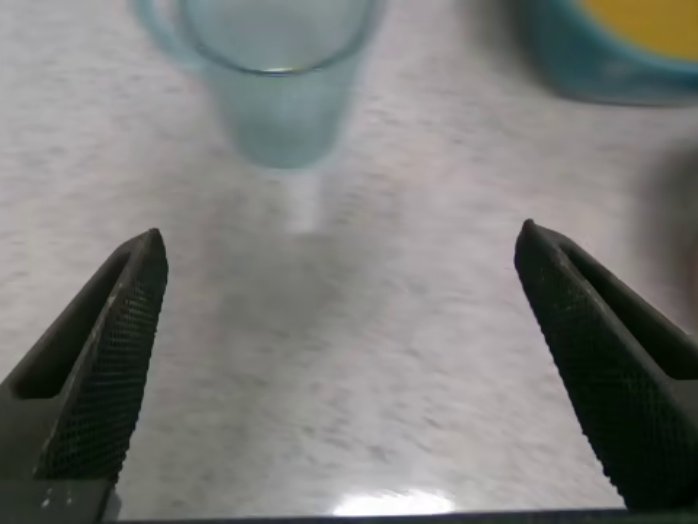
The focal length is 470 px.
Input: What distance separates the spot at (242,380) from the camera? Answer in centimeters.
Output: ~25.3 cm
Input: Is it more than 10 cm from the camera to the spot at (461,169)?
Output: Yes
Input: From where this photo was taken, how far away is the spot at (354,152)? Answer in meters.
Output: ~0.290 m
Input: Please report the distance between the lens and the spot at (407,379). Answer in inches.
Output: ~10.3 in
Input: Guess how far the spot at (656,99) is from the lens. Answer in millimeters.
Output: ~278 mm
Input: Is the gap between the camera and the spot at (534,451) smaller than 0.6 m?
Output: Yes
